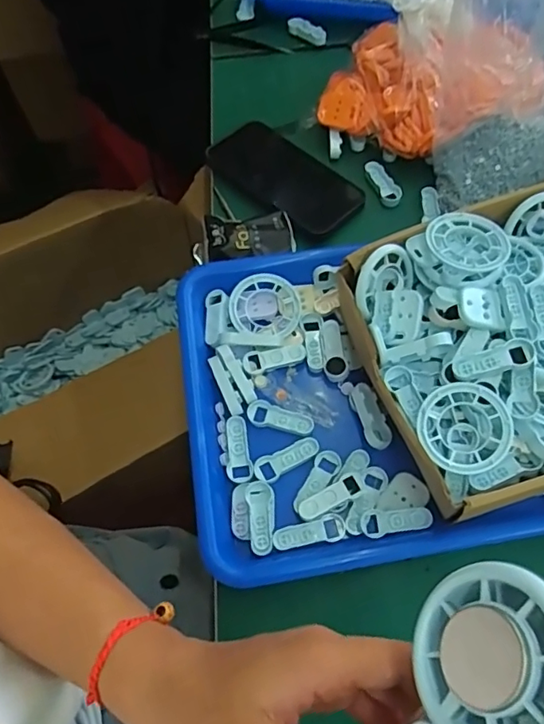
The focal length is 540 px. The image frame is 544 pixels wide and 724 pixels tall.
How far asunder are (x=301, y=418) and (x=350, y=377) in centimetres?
5.1

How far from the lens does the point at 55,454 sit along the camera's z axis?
0.597 meters

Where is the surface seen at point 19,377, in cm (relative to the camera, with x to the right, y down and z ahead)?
(-39.5, 2.6, 87.2)

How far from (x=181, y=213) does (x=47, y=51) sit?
58.8 centimetres

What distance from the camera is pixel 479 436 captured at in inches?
13.09

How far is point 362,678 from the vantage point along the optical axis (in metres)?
0.202

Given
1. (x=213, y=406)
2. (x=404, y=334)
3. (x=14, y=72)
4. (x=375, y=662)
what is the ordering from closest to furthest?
(x=375, y=662), (x=404, y=334), (x=213, y=406), (x=14, y=72)

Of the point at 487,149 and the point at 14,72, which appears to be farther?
the point at 14,72

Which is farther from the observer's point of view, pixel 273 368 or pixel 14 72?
pixel 14 72

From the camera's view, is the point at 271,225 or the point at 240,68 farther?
the point at 240,68

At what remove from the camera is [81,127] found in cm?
130.7

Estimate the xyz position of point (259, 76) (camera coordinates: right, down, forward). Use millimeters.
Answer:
(-13, -323, 636)

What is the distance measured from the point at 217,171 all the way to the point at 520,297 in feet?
1.030

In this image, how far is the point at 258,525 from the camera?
1.232 ft

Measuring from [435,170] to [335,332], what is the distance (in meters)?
0.201

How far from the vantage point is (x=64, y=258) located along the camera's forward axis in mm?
759

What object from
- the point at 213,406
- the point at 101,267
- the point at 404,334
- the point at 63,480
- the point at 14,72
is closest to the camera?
the point at 404,334

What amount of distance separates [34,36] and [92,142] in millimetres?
255

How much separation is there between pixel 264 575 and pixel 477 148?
1.349 ft

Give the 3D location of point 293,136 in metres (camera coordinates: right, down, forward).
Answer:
(0.022, -0.220, 0.543)

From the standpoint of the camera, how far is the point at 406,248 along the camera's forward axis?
0.384m

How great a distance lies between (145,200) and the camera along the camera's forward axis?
0.783 metres

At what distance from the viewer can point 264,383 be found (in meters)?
0.426
